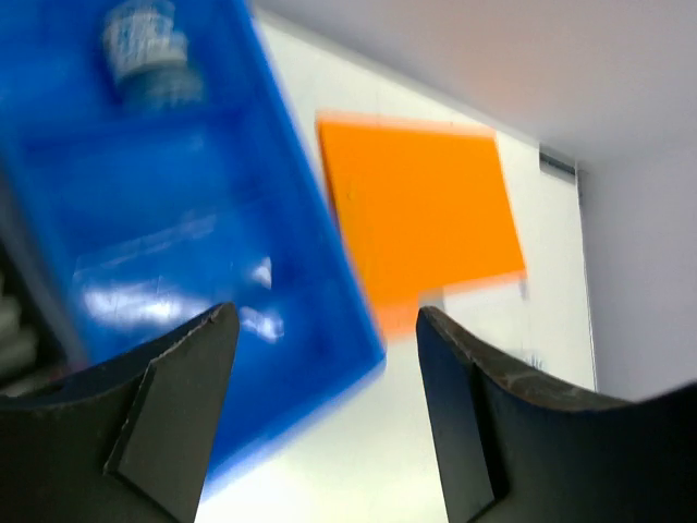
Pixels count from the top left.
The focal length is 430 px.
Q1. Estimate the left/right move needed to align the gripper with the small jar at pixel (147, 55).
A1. Approximately 14.6 cm to the left.

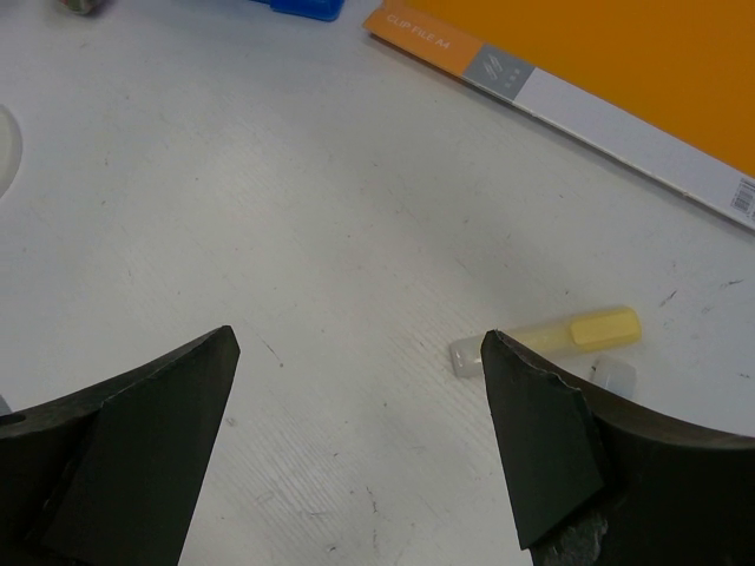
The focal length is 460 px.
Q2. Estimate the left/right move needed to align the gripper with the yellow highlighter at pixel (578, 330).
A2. Approximately 12.9 cm to the right.

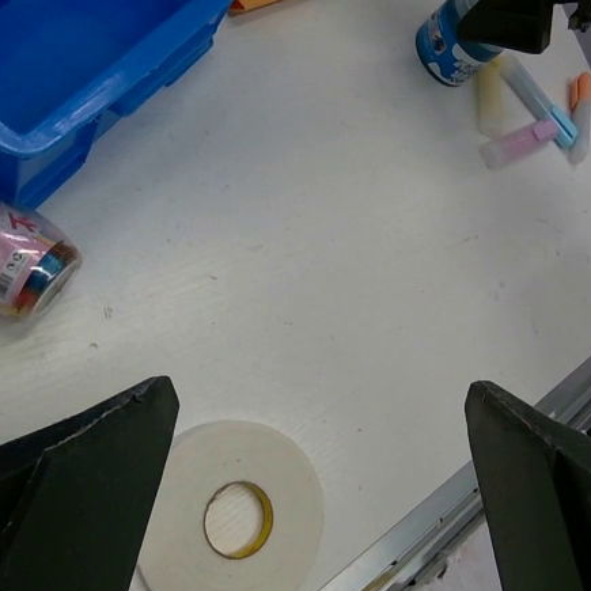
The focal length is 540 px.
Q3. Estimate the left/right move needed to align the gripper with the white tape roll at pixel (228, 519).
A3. Approximately 5.6 cm to the left.

